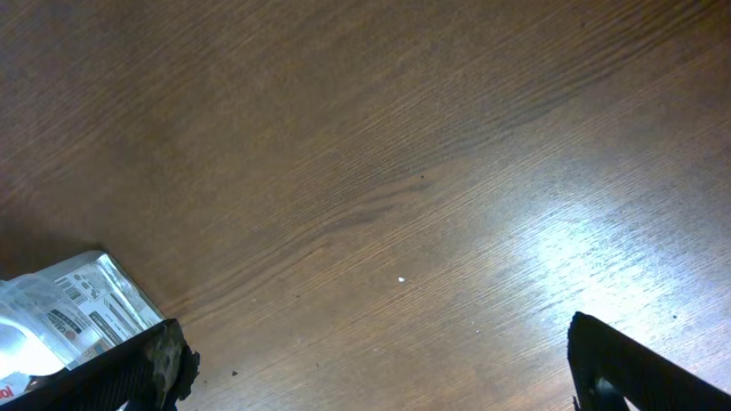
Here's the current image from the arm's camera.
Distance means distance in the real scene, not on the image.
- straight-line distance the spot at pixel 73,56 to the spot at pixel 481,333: 41 cm
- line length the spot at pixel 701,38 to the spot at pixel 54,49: 49 cm
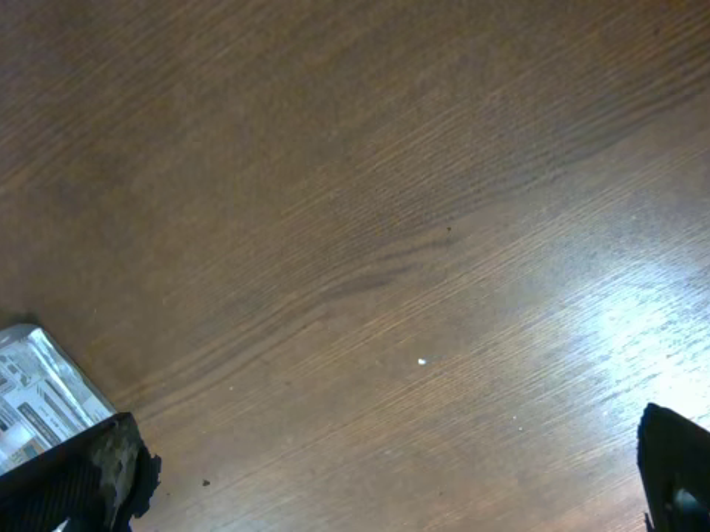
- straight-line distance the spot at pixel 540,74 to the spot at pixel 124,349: 32 cm
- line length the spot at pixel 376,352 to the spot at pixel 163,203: 17 cm
